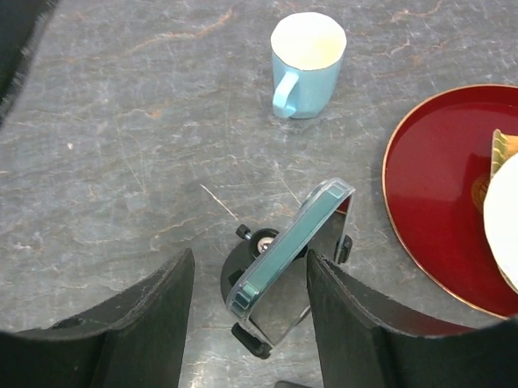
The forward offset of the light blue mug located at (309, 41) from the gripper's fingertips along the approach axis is 12.2 in.
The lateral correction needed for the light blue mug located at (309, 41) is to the right.
